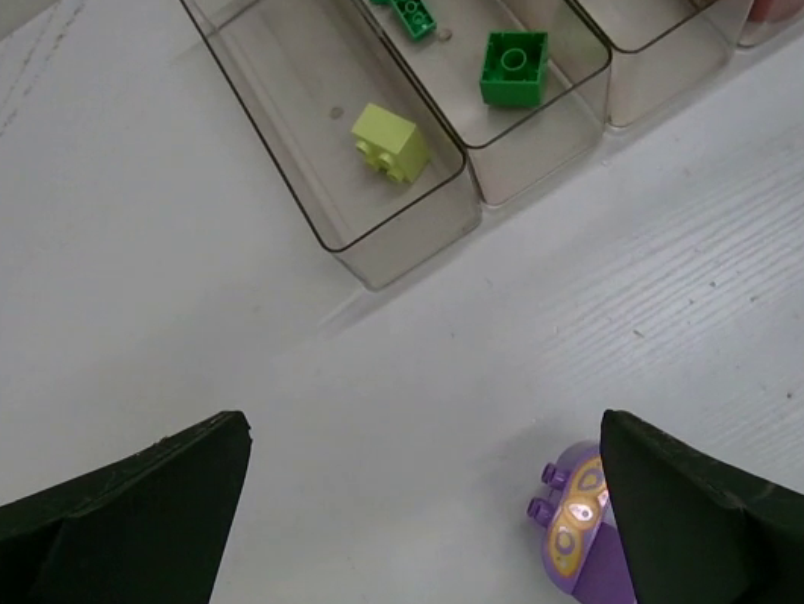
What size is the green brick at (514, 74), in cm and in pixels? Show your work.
True span ~ 3.8 cm
Endpoints: (514, 32), (514, 106)
Span in pixels = 106 - 32 = 74 px
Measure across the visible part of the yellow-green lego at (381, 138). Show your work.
True span ~ 4.2 cm
Endpoints: (356, 124), (425, 164)
Span in pixels = sqrt((425 - 356)**2 + (164 - 124)**2) = 80 px
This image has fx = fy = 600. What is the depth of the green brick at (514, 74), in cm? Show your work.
Depth = focal length * true span / span in pixels = 600 * 3.8 / 74 = 30.8 cm
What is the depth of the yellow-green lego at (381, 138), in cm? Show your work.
Depth = focal length * true span / span in pixels = 600 * 4.2 / 80 = 31.5 cm
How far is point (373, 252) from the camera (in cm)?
28.3
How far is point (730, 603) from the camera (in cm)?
8.4
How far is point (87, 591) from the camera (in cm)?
8.4
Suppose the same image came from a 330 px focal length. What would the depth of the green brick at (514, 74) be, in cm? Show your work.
Depth = focal length * true span / span in pixels = 330 * 3.8 / 74 = 16.9 cm
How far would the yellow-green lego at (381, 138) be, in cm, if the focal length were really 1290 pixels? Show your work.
Depth = focal length * true span / span in pixels = 1290 * 4.2 / 80 = 67.7 cm
